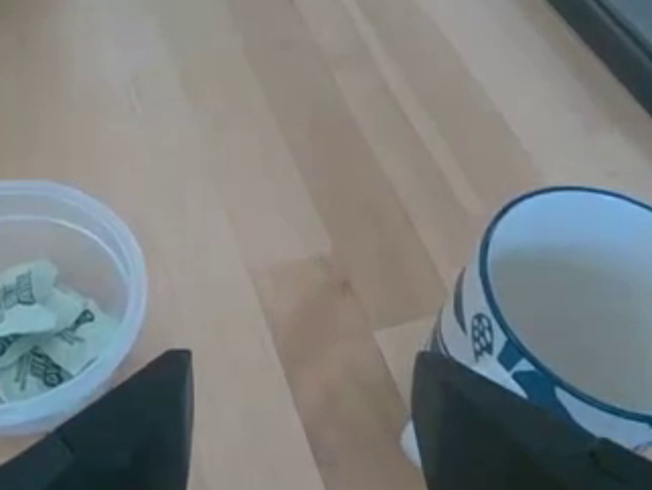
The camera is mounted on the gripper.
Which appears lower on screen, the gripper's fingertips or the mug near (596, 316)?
The gripper's fingertips.
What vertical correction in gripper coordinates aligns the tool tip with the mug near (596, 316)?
Down by 4.0 centimetres.
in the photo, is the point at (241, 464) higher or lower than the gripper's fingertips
Lower.
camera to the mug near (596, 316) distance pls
23.9 centimetres.
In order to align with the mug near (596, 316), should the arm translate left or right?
Right.
